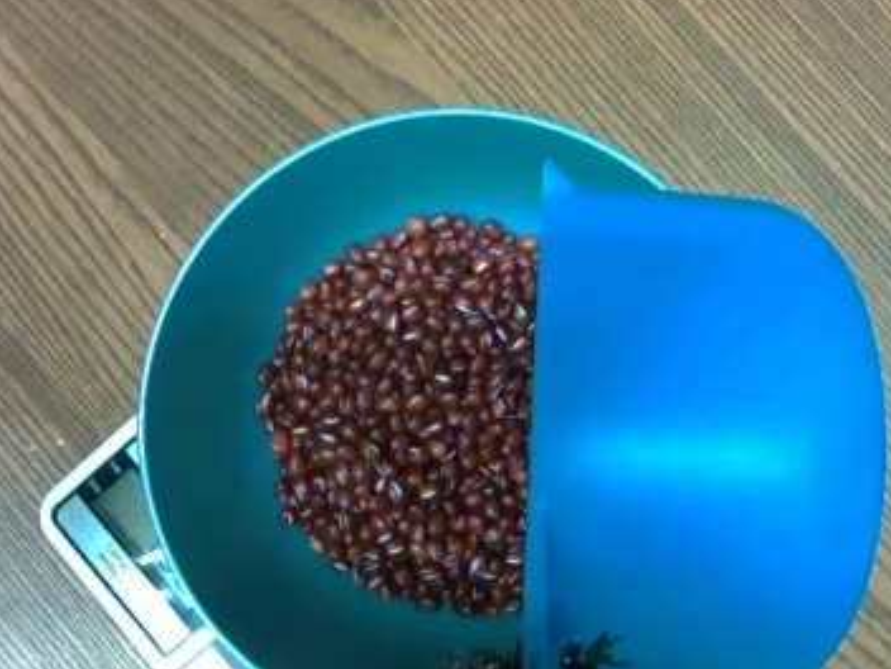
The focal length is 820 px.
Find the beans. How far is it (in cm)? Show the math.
Location: (403, 411)
Edges: (385, 598), (403, 226)
Apparent size = √((403 - 385)² + (598 - 226)²) = 372 px
Physical size ≈ 11.7 cm
Depth = focal length · physical size / apparent size = 820 · 11.7 / 372 = 25.8 cm
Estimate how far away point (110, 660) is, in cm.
30.8
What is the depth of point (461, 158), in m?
0.236
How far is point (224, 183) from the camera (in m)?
0.317
